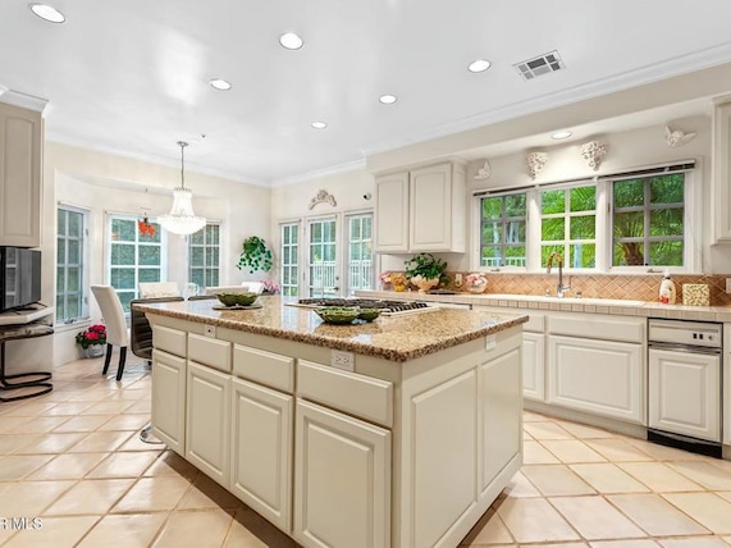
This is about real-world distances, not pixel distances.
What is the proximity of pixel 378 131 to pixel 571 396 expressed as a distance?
3129mm

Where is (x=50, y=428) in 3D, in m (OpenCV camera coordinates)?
(-2.33, 1.14, 2.89)

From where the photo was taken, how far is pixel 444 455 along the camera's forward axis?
1.53 metres

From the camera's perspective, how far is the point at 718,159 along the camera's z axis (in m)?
2.73

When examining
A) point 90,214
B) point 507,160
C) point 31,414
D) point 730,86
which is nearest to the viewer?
point 730,86

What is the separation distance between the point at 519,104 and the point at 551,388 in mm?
2428

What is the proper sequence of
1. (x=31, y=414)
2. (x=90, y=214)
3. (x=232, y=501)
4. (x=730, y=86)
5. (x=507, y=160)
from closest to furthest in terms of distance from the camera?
(x=232, y=501) → (x=730, y=86) → (x=31, y=414) → (x=507, y=160) → (x=90, y=214)

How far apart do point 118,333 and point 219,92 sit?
266 centimetres

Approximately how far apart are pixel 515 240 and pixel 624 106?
1.47 metres

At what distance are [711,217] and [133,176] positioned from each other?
591cm

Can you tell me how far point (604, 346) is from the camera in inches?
114

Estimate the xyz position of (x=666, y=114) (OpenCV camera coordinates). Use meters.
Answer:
(2.29, -1.21, 3.03)

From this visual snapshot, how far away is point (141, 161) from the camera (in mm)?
5088

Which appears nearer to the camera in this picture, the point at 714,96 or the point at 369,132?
the point at 714,96

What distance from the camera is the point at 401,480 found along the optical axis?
4.25 ft

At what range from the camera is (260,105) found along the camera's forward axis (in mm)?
3577

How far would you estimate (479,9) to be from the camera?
2242 mm

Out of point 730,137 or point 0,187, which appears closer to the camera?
point 730,137

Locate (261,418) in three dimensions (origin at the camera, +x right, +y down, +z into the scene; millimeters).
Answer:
(-459, 637, 1741)

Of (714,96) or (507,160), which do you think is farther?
(507,160)

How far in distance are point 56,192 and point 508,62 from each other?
15.9 ft

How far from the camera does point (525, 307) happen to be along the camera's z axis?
3287 mm

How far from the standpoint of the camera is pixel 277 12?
7.45ft
